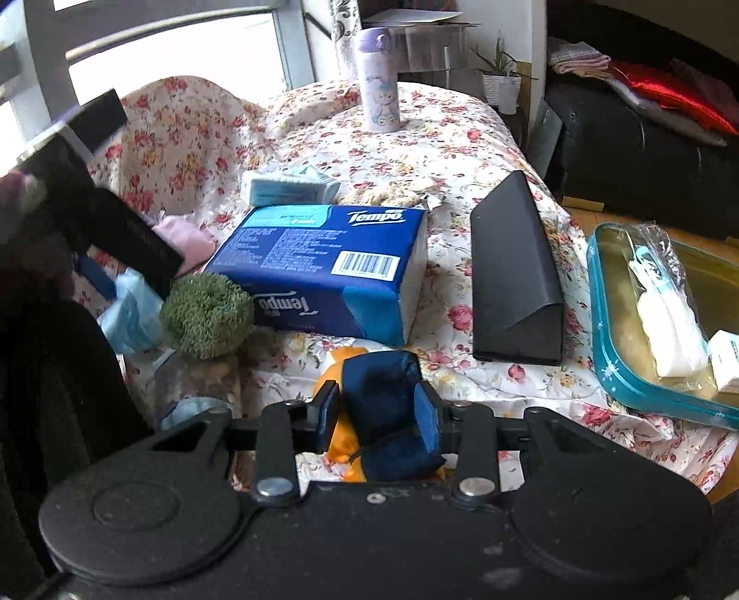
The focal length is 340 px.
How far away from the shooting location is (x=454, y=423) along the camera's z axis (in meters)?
0.09

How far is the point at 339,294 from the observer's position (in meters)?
0.21

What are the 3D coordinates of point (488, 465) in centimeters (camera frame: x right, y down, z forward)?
(2.2, 3.3, 6.2)

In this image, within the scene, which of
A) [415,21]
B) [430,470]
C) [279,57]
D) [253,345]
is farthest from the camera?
[279,57]

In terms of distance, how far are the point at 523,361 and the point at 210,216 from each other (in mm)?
390

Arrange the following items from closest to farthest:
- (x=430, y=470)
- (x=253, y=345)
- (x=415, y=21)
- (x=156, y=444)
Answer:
(x=156, y=444) < (x=430, y=470) < (x=253, y=345) < (x=415, y=21)

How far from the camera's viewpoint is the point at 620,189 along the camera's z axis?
841 millimetres

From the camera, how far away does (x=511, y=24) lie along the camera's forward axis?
820 millimetres

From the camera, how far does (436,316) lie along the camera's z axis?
25.0 centimetres

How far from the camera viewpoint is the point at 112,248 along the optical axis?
0.551 ft

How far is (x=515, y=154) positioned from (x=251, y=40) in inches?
52.24

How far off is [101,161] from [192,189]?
0.15 meters

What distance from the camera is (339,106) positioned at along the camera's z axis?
24.91 inches

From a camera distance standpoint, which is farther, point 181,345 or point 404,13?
point 404,13

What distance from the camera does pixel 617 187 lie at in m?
0.84

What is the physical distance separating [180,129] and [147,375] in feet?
1.18

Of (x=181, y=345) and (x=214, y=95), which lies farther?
(x=214, y=95)

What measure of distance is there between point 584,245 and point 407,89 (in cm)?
58.6

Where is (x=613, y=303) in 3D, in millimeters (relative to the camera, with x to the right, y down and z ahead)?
(208, -1, 255)

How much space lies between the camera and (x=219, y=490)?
51 mm

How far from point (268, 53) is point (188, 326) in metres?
1.45

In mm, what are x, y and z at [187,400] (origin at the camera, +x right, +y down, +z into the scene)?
(-113, 57, 176)

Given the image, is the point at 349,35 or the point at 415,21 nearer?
the point at 415,21
